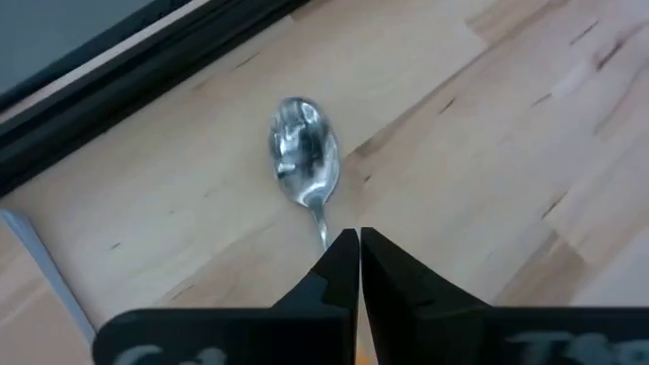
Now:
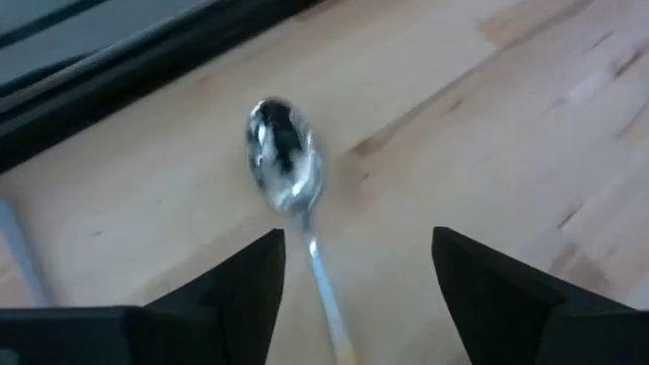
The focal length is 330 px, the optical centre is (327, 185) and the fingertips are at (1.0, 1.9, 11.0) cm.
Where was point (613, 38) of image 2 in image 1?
[596, 28]
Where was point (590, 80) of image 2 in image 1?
[574, 73]
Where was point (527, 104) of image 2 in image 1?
[515, 100]
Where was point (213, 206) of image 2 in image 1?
[229, 209]
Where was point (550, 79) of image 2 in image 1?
[536, 74]
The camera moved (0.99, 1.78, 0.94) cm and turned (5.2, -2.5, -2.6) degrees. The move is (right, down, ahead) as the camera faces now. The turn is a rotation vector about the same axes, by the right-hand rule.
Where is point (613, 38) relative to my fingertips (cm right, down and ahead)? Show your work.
In image 1: (596, 28)
Lens distortion: small
Corrected for the turn = (596, 28) rotated by (-5.2, 2.5, 2.6) degrees = (616, 71)
Parallax in y = 71 - 38 = 33 px
Pixels from centre = 71 - 185 = -114 px
Depth = (focal length · move down - pixels from centre · move ahead) / parallax = (330 · 1.78 - (-114) · 0.94) / 33 = (587.4 - (-107.16)) / 33 = 694.56 / 33 = 21.0 cm
Right of the camera ≈ 18.4 cm
Down from the camera ≈ -9.5 cm
Offset = (right, down, depth) - fingertips = (18.4, -9.5, 21.0) - (1.0, 1.9, 11.0) = (17.4, -11.4, 10.0) cm
Is that point where the fingertips would close? no
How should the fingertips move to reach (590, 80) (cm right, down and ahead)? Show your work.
In image 1: (574, 73)
Lens distortion: small
Corrected for the turn = (574, 73) rotated by (-5.2, 2.5, 2.6) degrees = (595, 114)
Parallax in y = 114 - 80 = 34 px
Pixels from centre = 114 - 185 = -71 px
Depth = (focal length · move down - pixels from centre · move ahead) / parallax = (330 · 1.78 - (-71) · 0.94) / 34 = (587.4 - (-66.74)) / 34 = 654.14 / 34 = 19.2 cm
Right of the camera ≈ 15.5 cm
Down from the camera ≈ -6.2 cm
Offset = (right, down, depth) - fingertips = (15.5, -6.2, 19.2) - (1.0, 1.9, 11.0) = (14.5, -8.1, 8.2) cm
Is that point where the fingertips would close? no
